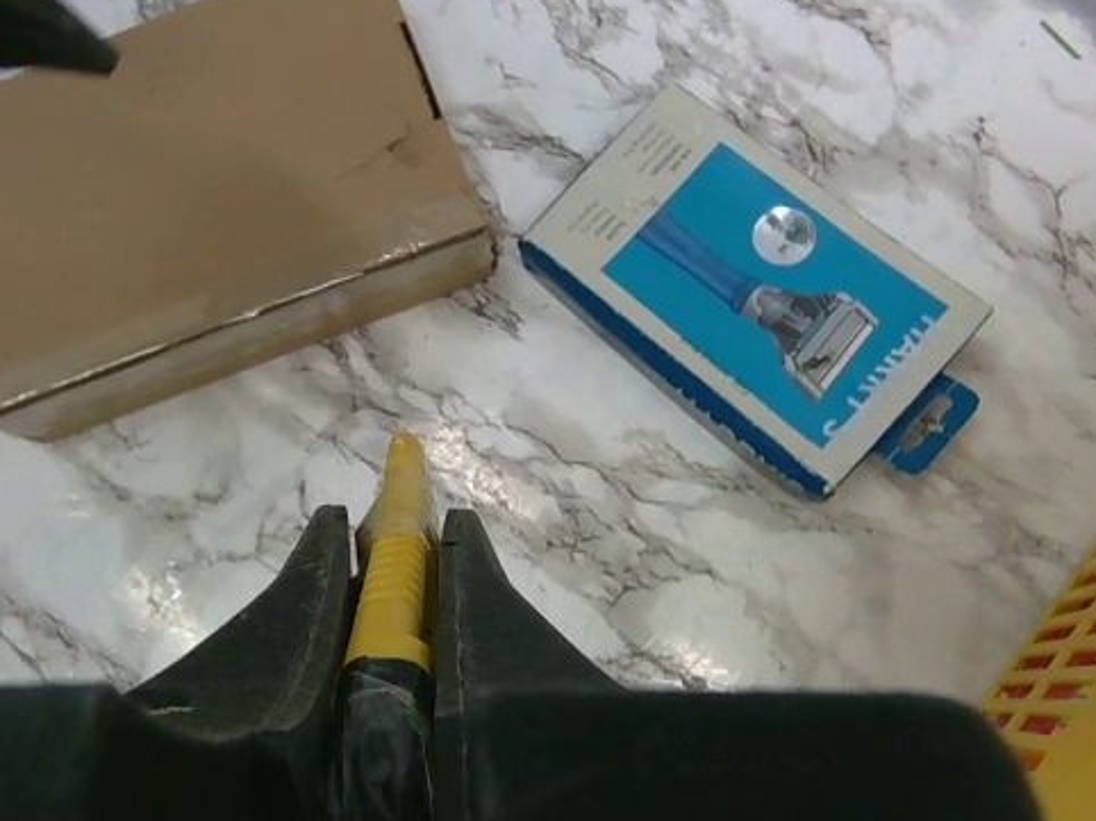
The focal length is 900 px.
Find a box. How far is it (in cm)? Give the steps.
Pixel: (180, 219)
Opposite edges: (126, 33), (250, 365)
Size in pixels = sqrt((250 - 126)^2 + (365 - 33)^2) = 354 px
Physical size: about 18.8 cm
Depth = focal length * physical size / size in pixels = 900 * 18.8 / 354 = 47.8 cm
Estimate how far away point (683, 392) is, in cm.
42.8
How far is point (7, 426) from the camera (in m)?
0.444
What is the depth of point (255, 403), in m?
0.476
